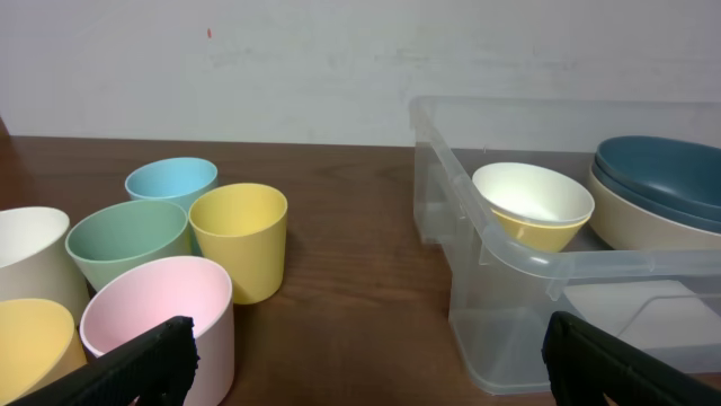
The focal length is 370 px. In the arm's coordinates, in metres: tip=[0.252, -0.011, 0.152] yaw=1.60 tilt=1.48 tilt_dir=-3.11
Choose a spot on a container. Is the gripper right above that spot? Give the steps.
Container: pixel (516, 282)
Where the gripper would land: below the picture
Gap right in the picture: about 0.082 m
Gap up in the picture: about 0.076 m
Picture right, in the arm's axes = (cos(yaw), sin(yaw)) = (cos(1.60), sin(1.60)) = (-0.029, 1.000)
Picture up, in the arm's axes = (-sin(yaw), cos(yaw)) = (-1.000, -0.029)
Move = gap right * picture right + gap up * picture up = 0.082 * (-0.029, 1.000) + 0.076 * (-1.000, -0.029) = (-0.078, 0.080) m
Target = tip + move = (0.252, -0.011) + (-0.078, 0.080) = (0.174, 0.069) m
Distance to move = sqrt((-0.078)^2 + 0.080^2) = 0.112 m
Lined up (within 0.02 m)? 0.112 >= 0.02, so no
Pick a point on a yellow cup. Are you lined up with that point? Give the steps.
Yellow cup: pixel (239, 213)
Where the gripper would land: below the picture
Gap right in the picture: about -0.106 m
Gap up in the picture: about 0.215 m
Picture right, in the arm's axes = (cos(yaw), sin(yaw)) = (cos(1.60), sin(1.60)) = (-0.029, 1.000)
Picture up, in the arm's axes = (-sin(yaw), cos(yaw)) = (-1.000, -0.029)
Move = gap right * picture right + gap up * picture up = -0.106 * (-0.029, 1.000) + 0.215 * (-1.000, -0.029) = (-0.212, -0.112) m
Target = tip + move = (0.252, -0.011) + (-0.212, -0.112) = (0.040, -0.123) m
Distance to move = sqrt((-0.212)^2 + (-0.112)^2) = 0.240 m
Lined up (within 0.02 m)? 0.240 >= 0.02, so no
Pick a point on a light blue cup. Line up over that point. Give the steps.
Light blue cup: pixel (174, 179)
Where the gripper would land: below the picture
Gap right in the picture: about -0.181 m
Gap up in the picture: about 0.253 m
Picture right, in the arm's axes = (cos(yaw), sin(yaw)) = (cos(1.60), sin(1.60)) = (-0.029, 1.000)
Picture up, in the arm's axes = (-sin(yaw), cos(yaw)) = (-1.000, -0.029)
Move = gap right * picture right + gap up * picture up = -0.181 * (-0.029, 1.000) + 0.253 * (-1.000, -0.029) = (-0.248, -0.188) m
Target = tip + move = (0.252, -0.011) + (-0.248, -0.188) = (0.004, -0.199) m
Distance to move = sqrt((-0.248)^2 + (-0.188)^2) = 0.311 m
Lined up before moving (within 0.02 m)? 0.311 >= 0.02, so no
